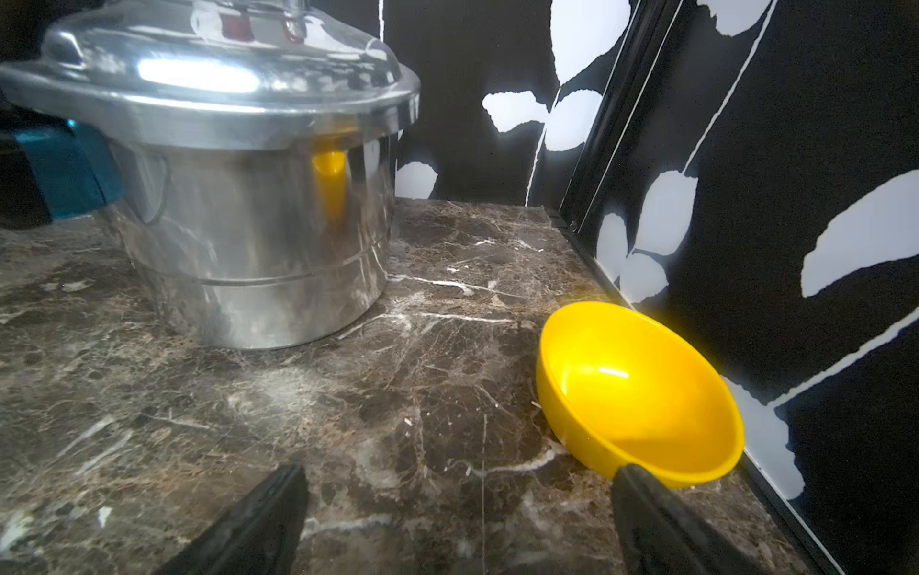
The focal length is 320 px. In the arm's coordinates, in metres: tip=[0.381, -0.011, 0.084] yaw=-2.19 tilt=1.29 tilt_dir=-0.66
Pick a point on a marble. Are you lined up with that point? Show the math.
Marble: pixel (148, 424)
Spot straight below the gripper: (427, 550)
Gap right in the picture ≈ -0.160 m
Gap up in the picture ≈ 0.049 m
Picture right, in the arm's axes = (cos(yaw), sin(yaw)) = (cos(-2.19), sin(-2.19)) = (-0.580, -0.814)
Picture up, in the arm's axes = (-sin(yaw), cos(yaw)) = (0.814, -0.580)
Move = gap right × picture right + gap up × picture up = -0.160 × (-0.580, -0.814) + 0.049 × (0.814, -0.580) = (0.133, 0.102) m
New position = tip + move = (0.381, -0.011) + (0.133, 0.102) = (0.514, 0.091) m
Length of the move = √(0.133² + 0.102²) = 0.168 m
Lined up (within 0.02 m)? 0.168 ≥ 0.02, so no
